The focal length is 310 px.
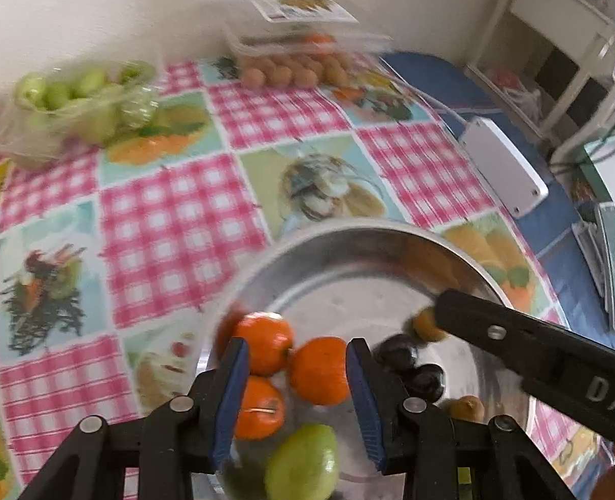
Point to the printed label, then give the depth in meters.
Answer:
(304, 8), 0.275 meters

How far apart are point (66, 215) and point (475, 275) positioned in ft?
1.09

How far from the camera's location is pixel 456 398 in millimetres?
193

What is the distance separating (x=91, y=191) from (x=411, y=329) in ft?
0.94

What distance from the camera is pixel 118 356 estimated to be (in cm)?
16.9

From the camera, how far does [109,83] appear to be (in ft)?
0.88

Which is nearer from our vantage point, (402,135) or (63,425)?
(63,425)

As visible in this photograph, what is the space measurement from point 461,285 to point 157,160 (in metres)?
0.27

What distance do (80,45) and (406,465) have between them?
18.26 inches

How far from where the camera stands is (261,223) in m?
0.23

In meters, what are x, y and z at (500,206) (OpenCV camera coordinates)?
(0.216, -0.051, 0.299)

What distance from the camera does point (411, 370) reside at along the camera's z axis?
0.19 meters

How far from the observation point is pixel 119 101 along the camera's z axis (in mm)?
212

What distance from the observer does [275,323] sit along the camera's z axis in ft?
0.56

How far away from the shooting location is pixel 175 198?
0.23 m

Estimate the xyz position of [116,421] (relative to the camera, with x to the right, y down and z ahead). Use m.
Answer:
(-0.122, 0.109, 0.149)

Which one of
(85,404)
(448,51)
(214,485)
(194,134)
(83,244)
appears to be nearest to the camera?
(214,485)

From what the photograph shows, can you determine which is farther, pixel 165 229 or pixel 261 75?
pixel 261 75
